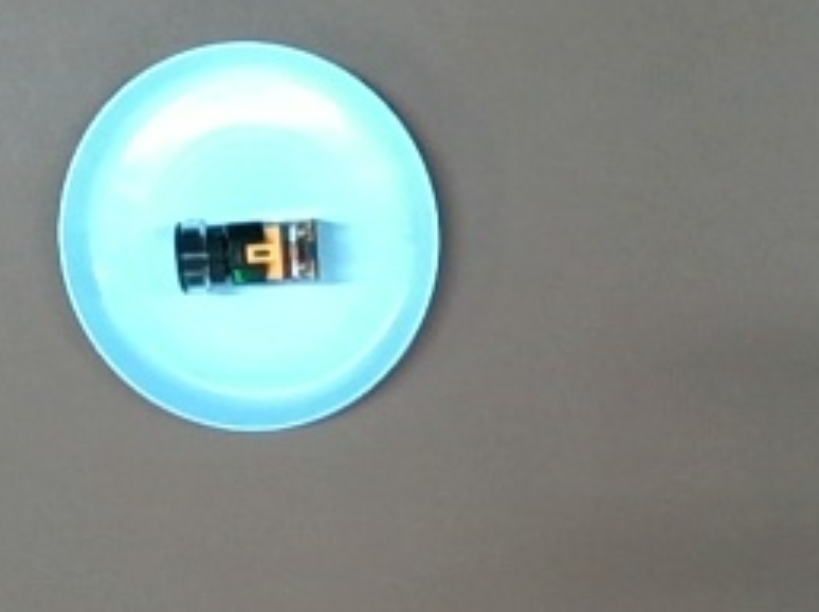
Give your best guess for how wide the light blue plate is. Give it in inches. 7.3
Give the depth of the light blue plate relative to the camera. Give it in inches. 23.4
